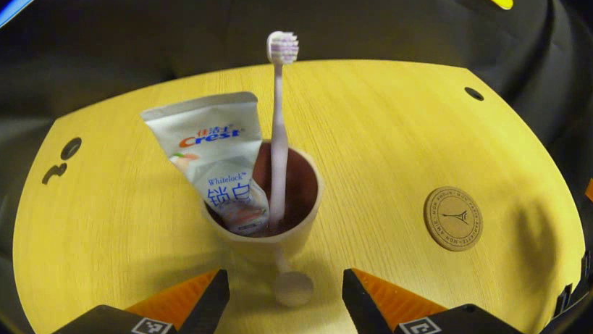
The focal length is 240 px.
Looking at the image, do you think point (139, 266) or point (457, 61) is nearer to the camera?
point (139, 266)

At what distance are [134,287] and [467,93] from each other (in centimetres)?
64.7

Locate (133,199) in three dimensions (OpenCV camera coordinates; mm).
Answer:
(-169, 38, 197)

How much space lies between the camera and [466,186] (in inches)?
9.06

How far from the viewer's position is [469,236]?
19.2cm

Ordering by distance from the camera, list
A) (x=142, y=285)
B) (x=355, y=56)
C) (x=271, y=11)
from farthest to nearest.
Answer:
(x=355, y=56) → (x=271, y=11) → (x=142, y=285)

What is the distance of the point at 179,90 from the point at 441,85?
0.493m

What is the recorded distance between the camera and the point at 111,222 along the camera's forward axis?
177mm

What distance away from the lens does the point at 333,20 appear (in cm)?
29.7

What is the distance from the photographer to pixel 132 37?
0.218m

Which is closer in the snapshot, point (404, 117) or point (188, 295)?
point (188, 295)

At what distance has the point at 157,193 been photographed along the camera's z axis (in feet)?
0.671

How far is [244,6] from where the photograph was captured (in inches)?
9.42

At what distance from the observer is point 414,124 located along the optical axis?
0.293m

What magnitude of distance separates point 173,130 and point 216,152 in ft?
0.079

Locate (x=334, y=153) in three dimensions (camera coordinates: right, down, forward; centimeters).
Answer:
(4.2, -1.6, 25.2)

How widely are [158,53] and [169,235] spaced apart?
0.981ft

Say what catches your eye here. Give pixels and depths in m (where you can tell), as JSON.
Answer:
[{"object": "beige cup", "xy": [266, 240]}, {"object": "wooden desktop", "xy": [114, 232], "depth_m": 0.171}, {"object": "upright pink toothbrush", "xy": [279, 122]}, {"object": "white toothpaste tube", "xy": [215, 156], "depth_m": 0.104}, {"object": "round brown coaster", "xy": [454, 218], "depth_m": 0.206}]
